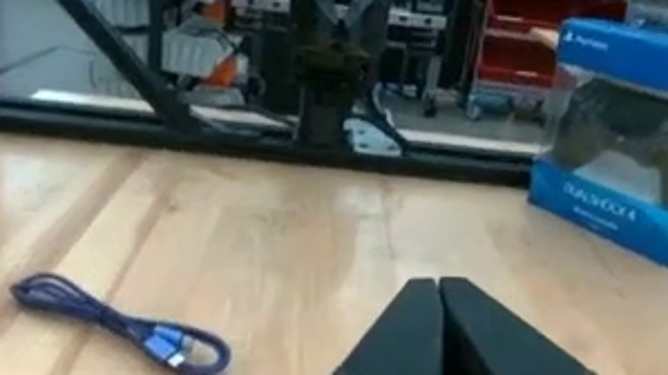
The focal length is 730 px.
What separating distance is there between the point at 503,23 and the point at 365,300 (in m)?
4.116

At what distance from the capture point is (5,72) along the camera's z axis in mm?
4110

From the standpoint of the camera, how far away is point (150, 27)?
8.772ft

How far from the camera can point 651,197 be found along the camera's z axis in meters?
0.619

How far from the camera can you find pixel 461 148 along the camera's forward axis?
81.5cm

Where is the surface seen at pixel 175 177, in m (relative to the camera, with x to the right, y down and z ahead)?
(-0.145, -0.009, 0.673)

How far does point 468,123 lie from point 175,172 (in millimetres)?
3825

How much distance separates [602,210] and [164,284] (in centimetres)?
39.5

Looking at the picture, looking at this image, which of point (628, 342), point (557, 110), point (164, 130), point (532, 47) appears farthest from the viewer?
point (532, 47)

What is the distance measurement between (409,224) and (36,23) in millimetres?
5052

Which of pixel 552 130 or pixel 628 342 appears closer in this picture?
pixel 628 342

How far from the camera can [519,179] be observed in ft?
2.499

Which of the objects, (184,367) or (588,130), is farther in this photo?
(588,130)

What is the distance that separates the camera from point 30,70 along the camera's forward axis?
4229mm

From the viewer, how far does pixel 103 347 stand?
0.410 m

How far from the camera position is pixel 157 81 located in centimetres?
72.7

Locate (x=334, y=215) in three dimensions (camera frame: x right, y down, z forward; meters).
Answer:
(0.001, 0.024, 0.634)

